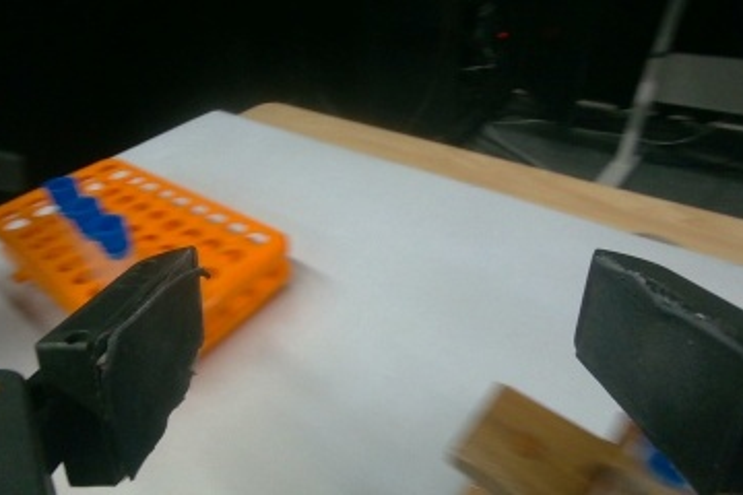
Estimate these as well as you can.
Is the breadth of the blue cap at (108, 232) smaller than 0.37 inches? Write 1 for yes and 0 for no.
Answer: 0
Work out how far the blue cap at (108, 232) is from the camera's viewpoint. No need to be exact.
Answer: 21 centimeters.
